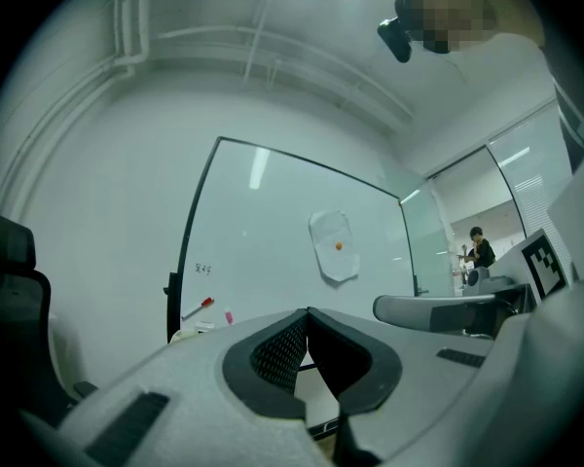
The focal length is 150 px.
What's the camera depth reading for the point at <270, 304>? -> Around 44 centimeters.
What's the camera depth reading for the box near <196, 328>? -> Around 35 centimeters.
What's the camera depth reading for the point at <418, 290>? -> Around 75 centimeters.
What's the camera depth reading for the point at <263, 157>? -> Around 59 centimeters.
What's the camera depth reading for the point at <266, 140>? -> Around 105 centimeters.
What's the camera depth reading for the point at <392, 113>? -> Around 152 centimeters.
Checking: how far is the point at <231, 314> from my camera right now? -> Around 39 centimeters.
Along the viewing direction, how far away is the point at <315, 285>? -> Around 51 centimeters.
